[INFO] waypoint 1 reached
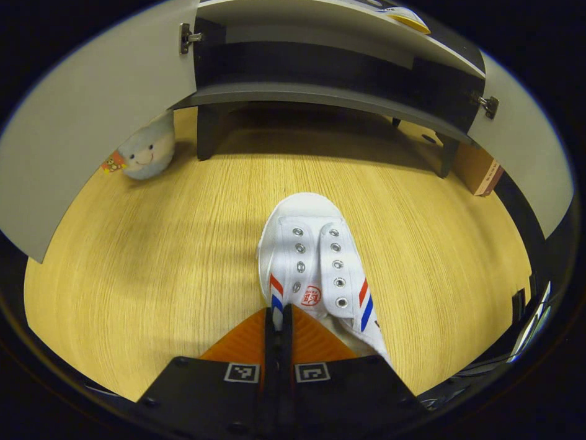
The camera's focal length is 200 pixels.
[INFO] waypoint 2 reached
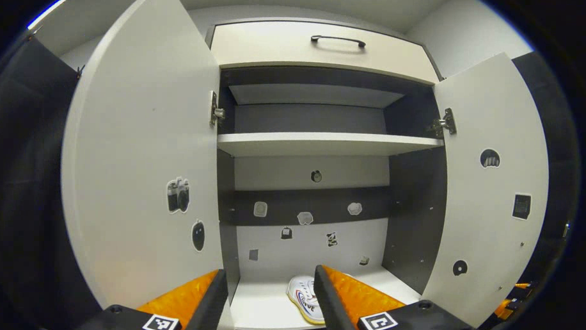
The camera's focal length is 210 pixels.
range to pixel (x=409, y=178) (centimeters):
53
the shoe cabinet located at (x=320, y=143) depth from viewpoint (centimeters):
41
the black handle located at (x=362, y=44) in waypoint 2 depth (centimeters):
36
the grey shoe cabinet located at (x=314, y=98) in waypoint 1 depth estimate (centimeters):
20
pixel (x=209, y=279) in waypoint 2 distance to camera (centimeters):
12
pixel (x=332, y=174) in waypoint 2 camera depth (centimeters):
62
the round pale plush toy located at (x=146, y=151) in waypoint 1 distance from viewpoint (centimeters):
20
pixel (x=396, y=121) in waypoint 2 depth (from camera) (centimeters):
58
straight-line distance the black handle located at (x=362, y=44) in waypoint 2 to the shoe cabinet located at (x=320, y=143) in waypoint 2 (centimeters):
27
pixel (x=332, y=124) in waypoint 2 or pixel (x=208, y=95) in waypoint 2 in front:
pixel (x=208, y=95) in waypoint 2
